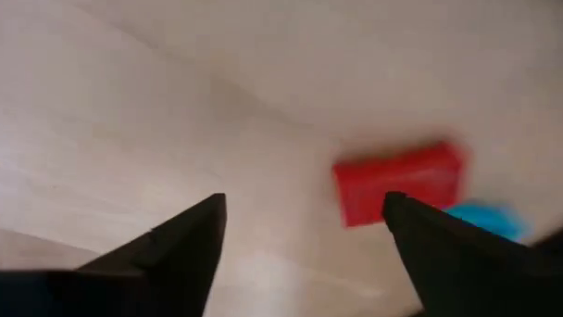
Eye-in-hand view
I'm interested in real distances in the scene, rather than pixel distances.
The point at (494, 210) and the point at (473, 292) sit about 13.3 cm from each other.
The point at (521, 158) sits 15.1 cm from the camera.
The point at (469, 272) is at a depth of 6.8 cm.
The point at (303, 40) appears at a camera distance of 11.0 cm.
